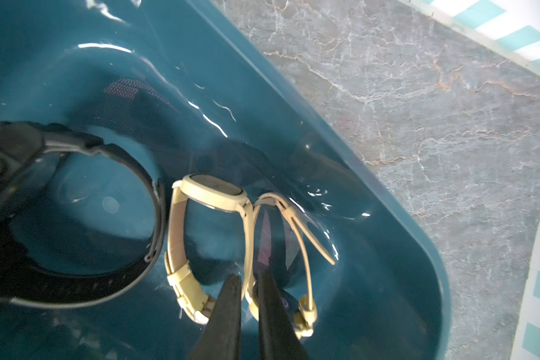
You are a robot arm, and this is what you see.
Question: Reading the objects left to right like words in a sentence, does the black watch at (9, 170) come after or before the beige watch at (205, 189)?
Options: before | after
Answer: before

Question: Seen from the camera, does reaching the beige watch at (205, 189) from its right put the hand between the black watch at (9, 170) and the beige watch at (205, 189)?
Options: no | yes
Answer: no

